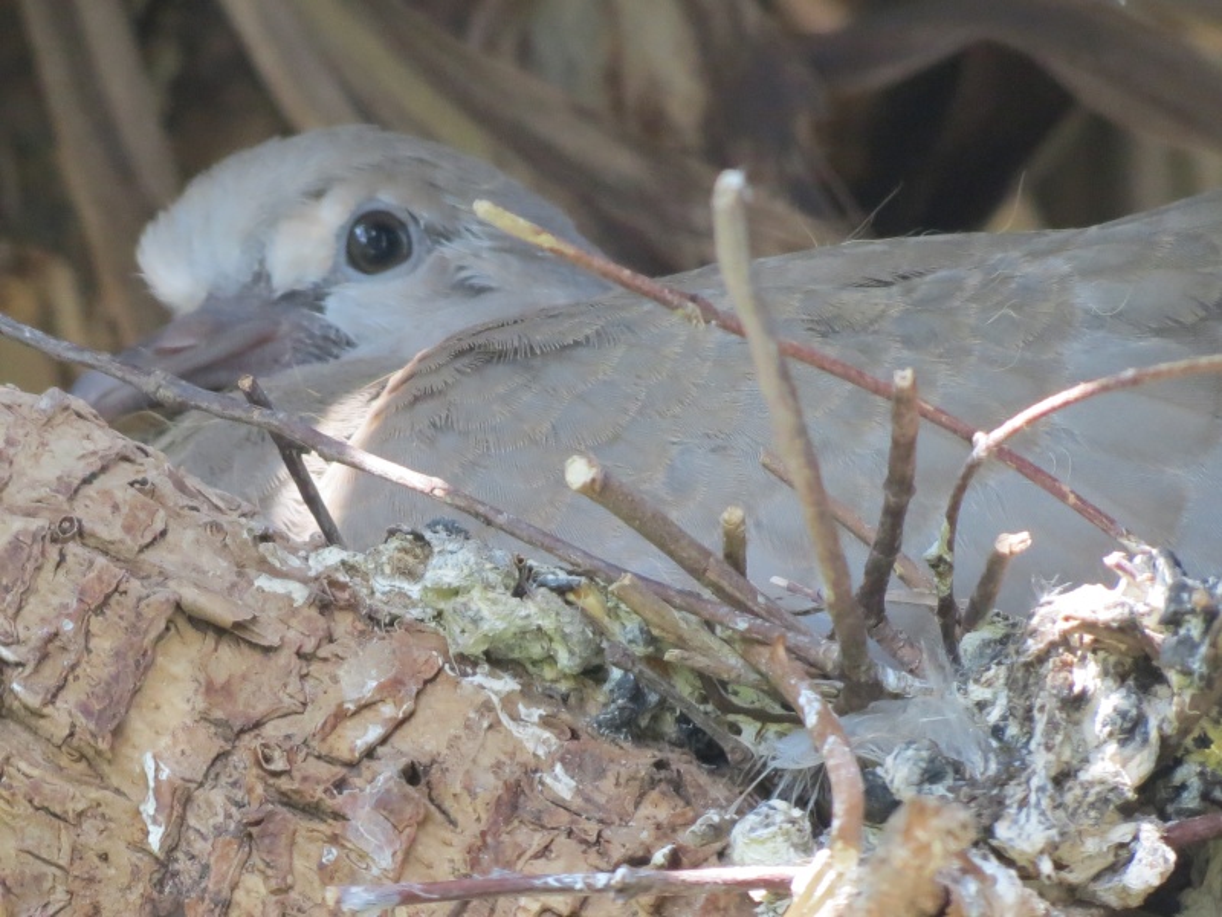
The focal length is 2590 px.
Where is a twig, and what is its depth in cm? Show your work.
Location: (784, 347)
Edges: (477, 200), (1132, 540)
Size in pixels = √((1132 − 477)² + (540 − 200)²) = 738 px
Real size ≈ 5.5 cm
Distance = focal length × real size ÷ size in pixels = 2590 × 5.5 ÷ 738 = 19.3 cm
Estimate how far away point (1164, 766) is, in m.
0.198
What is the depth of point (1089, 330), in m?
0.233
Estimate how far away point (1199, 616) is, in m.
0.190
